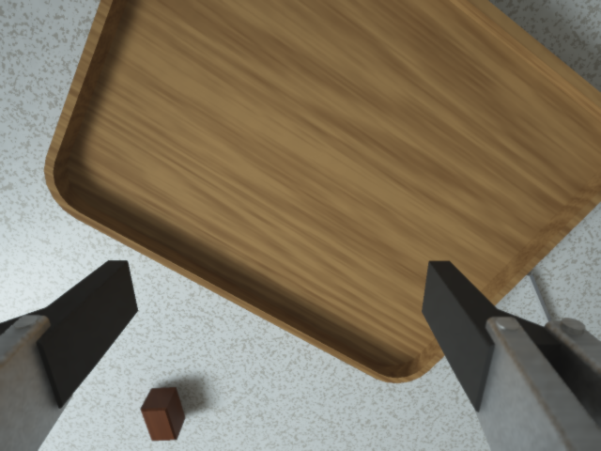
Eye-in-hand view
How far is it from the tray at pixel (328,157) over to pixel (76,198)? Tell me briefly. It's about 17.8cm.
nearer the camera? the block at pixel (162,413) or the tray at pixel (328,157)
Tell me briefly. The tray, it seems.
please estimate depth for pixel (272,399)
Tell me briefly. It's about 31.6cm away.
